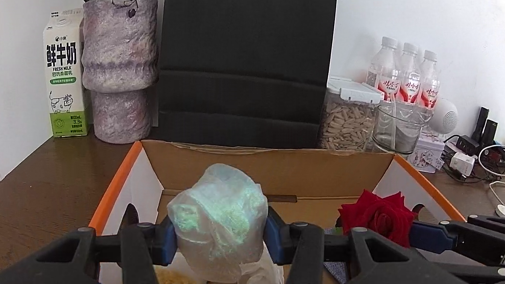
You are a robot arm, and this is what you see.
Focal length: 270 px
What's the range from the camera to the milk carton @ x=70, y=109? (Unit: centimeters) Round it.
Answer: 44 cm
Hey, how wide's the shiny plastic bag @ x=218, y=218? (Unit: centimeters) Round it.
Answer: 5 cm
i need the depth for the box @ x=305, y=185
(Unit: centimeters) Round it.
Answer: 33 cm
